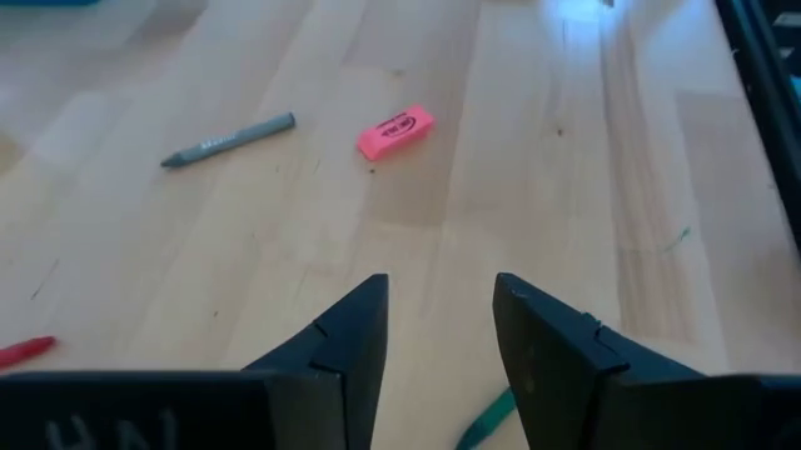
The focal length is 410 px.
**Question:** Closer to the gripper's fingertips: the grey crayon at x=279, y=124 or the pink eraser?
**Answer:** the pink eraser

**Question:** How should the gripper move sideways to get away from the dark green crayon at x=496, y=413: to the left or to the right?
**Answer:** left

**Question:** Which vertical direction in the image is the dark green crayon at x=496, y=413 from the grey crayon at x=279, y=124? Answer up or down.
**Answer:** down

**Question:** moving the gripper 100 mm forward: do the fingertips end up past the dark green crayon at x=496, y=413? (yes/no)
**Answer:** yes

